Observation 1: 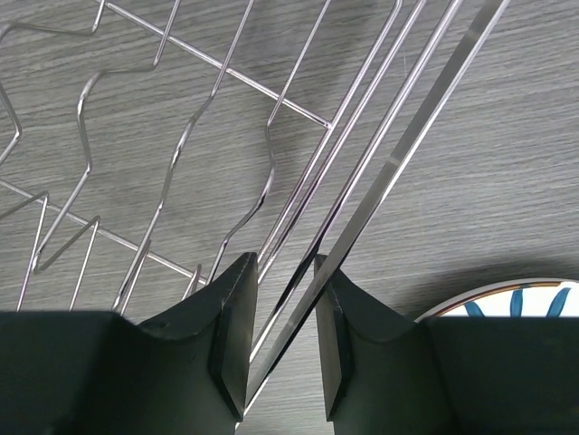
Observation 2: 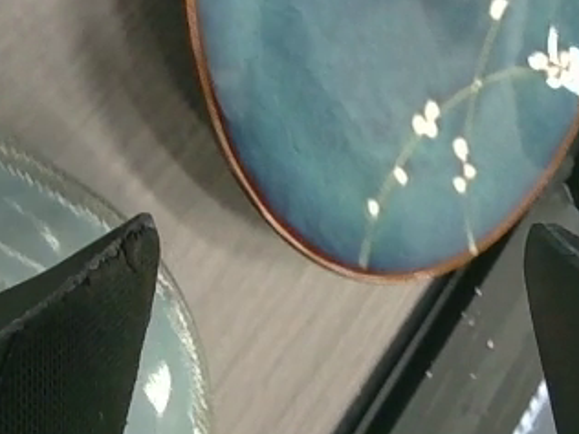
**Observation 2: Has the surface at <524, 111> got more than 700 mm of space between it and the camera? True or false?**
false

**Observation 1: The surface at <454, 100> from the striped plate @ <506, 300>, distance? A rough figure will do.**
122 mm

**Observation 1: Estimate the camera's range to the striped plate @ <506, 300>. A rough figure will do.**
211 mm

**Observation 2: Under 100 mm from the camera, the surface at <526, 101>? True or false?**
false

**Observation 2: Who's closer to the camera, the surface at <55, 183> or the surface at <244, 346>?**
the surface at <55, 183>

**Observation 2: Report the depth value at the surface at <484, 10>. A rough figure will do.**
274 mm

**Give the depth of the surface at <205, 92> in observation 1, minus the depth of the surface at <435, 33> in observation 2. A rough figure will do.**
-67 mm

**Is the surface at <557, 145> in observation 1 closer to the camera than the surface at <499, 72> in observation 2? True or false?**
true

